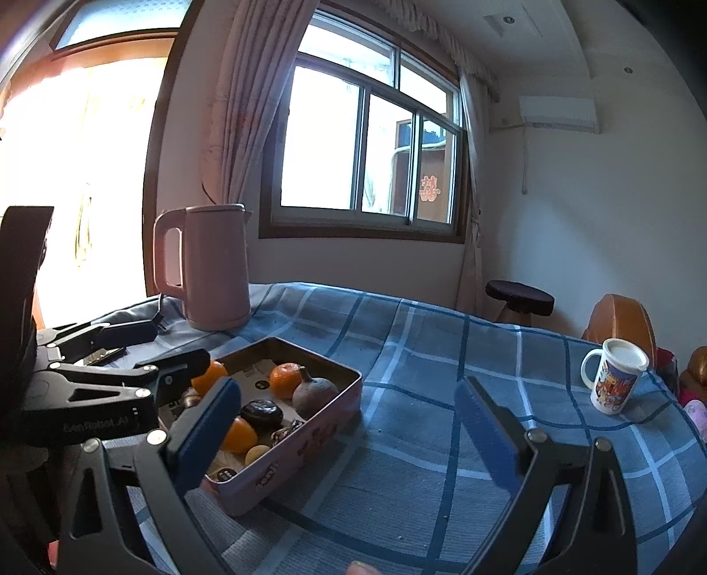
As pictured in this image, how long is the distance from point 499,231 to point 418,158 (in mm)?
1164

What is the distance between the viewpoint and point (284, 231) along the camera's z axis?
1277 millimetres

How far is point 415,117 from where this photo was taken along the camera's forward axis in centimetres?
164.5

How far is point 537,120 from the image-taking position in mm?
1534

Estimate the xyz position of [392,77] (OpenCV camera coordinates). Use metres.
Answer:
(0.338, -1.618, 1.419)

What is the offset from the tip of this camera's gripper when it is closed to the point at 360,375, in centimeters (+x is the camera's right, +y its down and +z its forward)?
(1.6, 4.3, 16.0)

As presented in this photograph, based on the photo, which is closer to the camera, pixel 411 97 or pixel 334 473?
pixel 334 473

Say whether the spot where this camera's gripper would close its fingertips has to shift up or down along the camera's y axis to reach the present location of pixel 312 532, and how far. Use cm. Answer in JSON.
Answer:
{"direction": "down", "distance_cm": 13.3}

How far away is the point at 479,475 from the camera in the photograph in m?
0.198

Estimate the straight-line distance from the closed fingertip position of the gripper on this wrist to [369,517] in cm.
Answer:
13.7

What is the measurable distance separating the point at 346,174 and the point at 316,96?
527mm

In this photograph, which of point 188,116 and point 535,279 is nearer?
point 188,116

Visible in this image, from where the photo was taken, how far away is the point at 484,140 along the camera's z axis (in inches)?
79.06

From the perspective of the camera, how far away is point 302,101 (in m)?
1.161

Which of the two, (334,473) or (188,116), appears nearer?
(334,473)

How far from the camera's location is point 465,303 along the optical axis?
241.4 centimetres

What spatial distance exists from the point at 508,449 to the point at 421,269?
2069 mm

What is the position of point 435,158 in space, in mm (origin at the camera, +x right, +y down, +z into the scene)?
(768, -1231, 1987)

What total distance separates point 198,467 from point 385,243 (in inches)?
68.46

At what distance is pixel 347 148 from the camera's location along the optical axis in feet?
4.759

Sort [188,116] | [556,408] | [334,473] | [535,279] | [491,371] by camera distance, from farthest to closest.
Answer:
[535,279], [188,116], [491,371], [556,408], [334,473]

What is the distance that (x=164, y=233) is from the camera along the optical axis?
0.397 m

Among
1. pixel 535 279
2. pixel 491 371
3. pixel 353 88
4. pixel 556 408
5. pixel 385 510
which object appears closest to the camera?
pixel 385 510

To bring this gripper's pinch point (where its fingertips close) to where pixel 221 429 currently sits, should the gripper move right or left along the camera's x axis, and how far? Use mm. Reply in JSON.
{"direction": "left", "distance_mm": 48}

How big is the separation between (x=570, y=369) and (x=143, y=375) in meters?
0.549

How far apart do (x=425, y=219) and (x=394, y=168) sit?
0.510 metres

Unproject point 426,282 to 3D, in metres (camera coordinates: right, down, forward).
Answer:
(0.654, -0.164, 2.116)
